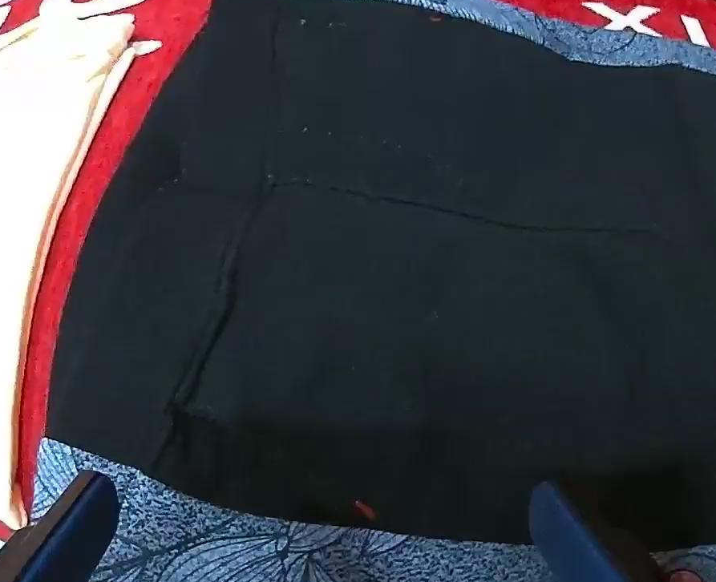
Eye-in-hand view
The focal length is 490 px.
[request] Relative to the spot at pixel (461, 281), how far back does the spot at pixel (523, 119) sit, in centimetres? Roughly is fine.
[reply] 3 centimetres
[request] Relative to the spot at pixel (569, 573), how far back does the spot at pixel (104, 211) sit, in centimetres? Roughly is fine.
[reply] 11 centimetres
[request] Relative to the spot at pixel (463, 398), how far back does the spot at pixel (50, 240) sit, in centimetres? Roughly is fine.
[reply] 4 centimetres
